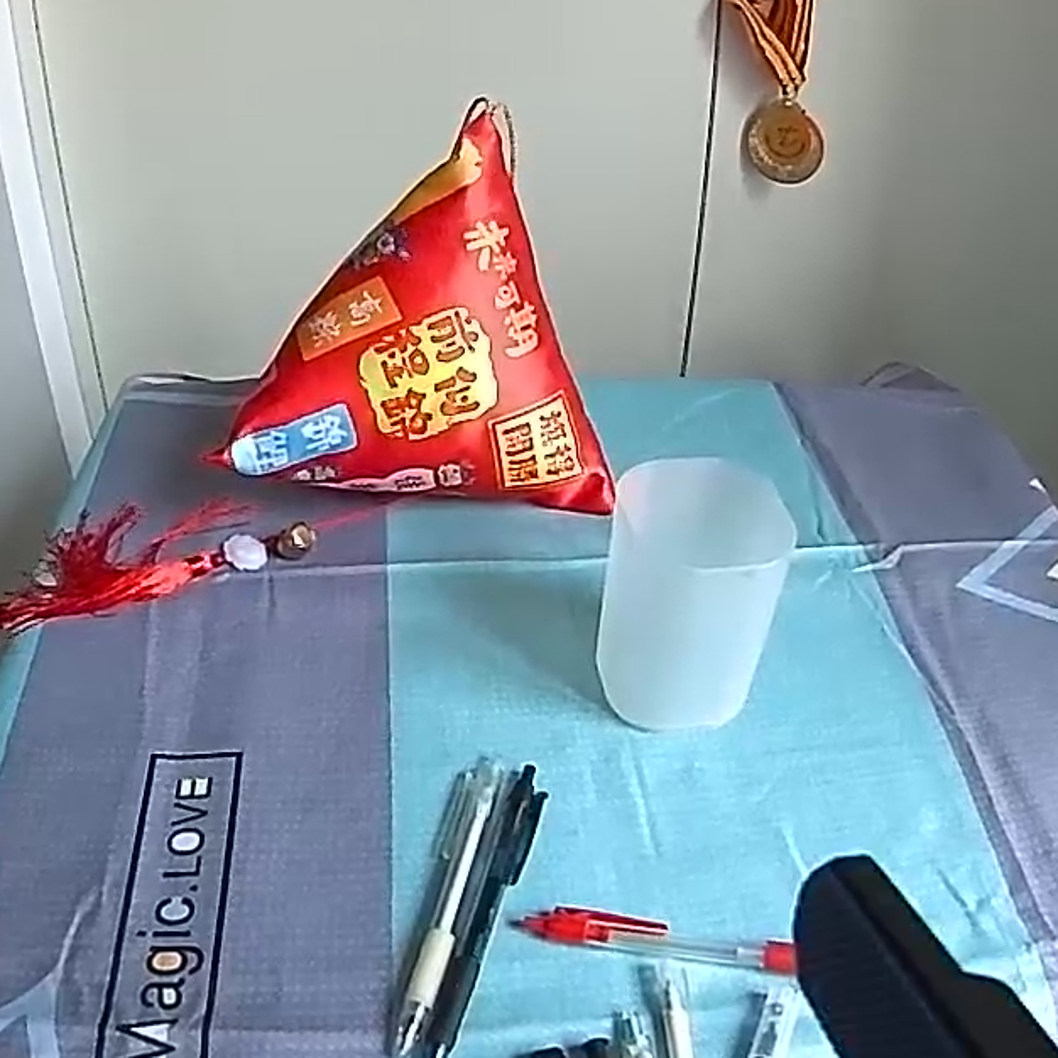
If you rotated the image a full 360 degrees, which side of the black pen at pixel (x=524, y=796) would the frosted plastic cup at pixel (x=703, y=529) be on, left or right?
Right.
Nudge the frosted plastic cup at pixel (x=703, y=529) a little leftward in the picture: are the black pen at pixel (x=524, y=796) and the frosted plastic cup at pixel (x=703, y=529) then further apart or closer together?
Closer together.
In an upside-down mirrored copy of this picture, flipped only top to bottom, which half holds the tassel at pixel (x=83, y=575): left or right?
Left.
